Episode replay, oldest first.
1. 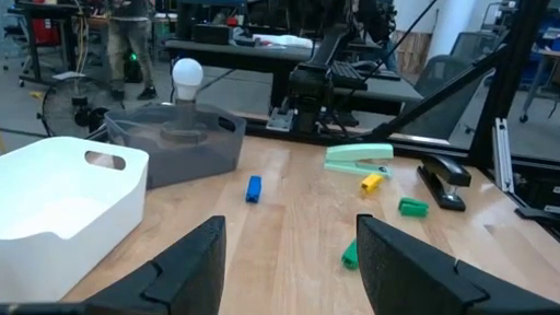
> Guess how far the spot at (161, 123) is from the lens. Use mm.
724mm.
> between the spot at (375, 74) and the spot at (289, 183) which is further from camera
The spot at (375, 74).
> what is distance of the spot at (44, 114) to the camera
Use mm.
2336mm.
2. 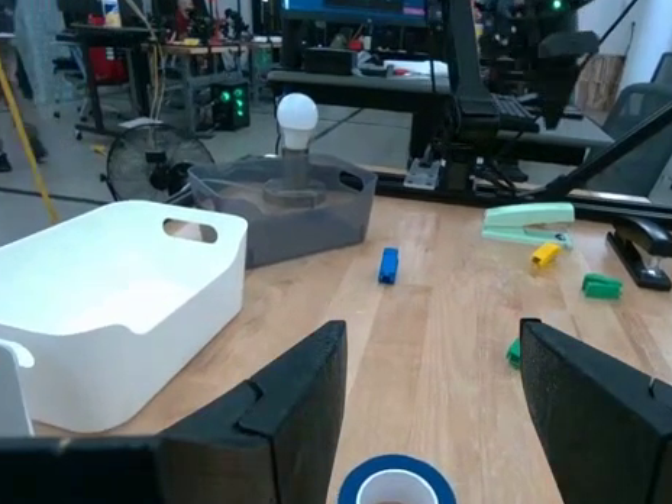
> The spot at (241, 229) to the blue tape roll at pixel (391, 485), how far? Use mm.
250mm.
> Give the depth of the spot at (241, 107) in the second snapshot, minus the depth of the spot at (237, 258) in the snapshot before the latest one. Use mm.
4457mm.
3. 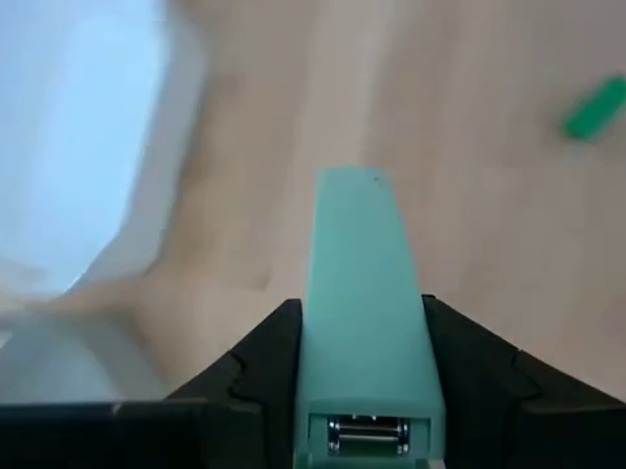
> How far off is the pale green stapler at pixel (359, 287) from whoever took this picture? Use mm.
101mm.
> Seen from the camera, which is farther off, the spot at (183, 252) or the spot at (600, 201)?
The spot at (183, 252).
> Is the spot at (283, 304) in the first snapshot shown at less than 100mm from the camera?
Nope.
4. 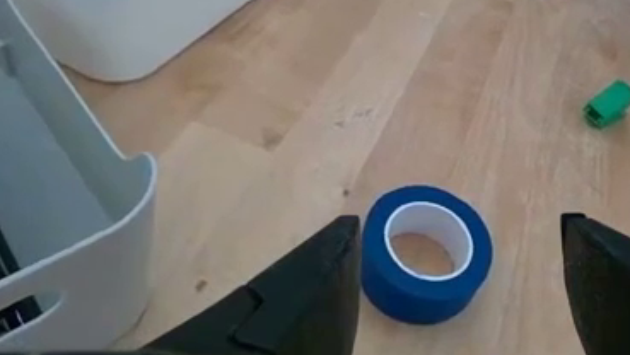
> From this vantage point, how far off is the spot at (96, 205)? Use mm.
267mm.
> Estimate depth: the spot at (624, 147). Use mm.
340mm.
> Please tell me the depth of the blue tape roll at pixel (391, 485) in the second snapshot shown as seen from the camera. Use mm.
249mm.
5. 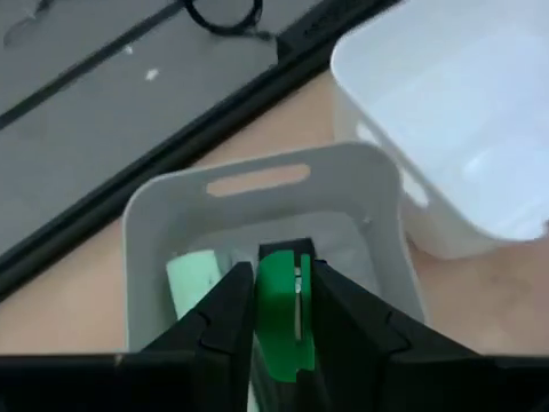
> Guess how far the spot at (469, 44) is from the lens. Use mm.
291mm.
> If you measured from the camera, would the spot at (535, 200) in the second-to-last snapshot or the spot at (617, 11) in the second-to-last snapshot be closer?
The spot at (535, 200) in the second-to-last snapshot.
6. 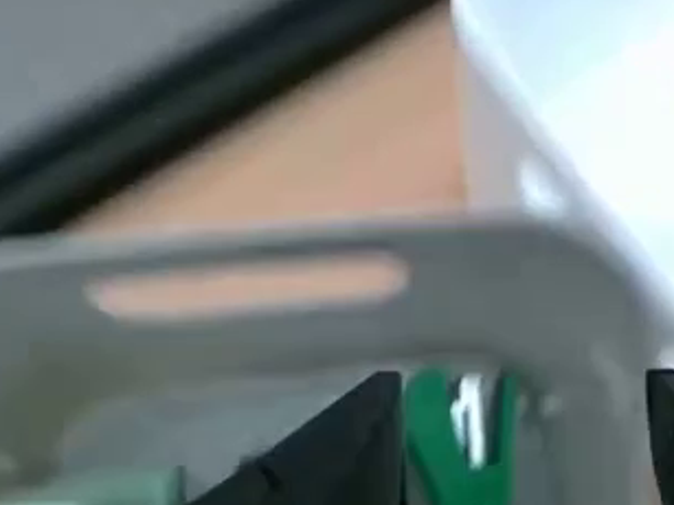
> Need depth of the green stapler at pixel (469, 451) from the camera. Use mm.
166mm.
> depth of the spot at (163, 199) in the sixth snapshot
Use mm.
207mm.
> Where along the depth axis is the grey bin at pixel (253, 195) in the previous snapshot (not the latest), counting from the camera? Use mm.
221mm.
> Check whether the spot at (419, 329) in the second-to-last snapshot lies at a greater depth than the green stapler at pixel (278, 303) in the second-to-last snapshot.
Nope.
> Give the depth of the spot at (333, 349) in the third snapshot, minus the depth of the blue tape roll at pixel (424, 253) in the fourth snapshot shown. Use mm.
-186mm.
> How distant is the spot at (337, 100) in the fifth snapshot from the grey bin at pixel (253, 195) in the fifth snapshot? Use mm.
72mm.
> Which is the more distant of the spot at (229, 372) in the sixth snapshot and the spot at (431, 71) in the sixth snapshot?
The spot at (431, 71) in the sixth snapshot.
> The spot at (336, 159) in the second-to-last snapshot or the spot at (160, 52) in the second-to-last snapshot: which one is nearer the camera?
The spot at (336, 159) in the second-to-last snapshot.
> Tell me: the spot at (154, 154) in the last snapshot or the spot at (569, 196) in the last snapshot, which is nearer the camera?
The spot at (569, 196) in the last snapshot.
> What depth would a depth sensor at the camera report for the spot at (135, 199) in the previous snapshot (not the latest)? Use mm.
178mm.
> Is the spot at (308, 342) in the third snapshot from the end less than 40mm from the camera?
Nope.
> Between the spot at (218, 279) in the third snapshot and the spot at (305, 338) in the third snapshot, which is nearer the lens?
The spot at (305, 338) in the third snapshot.
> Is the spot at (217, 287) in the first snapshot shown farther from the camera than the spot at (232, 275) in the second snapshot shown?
Nope.
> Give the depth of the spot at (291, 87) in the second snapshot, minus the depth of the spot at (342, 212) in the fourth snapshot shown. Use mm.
807mm.
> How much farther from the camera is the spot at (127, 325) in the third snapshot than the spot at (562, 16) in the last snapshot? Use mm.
127mm.
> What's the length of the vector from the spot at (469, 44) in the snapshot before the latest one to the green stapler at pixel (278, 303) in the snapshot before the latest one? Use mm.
286mm.
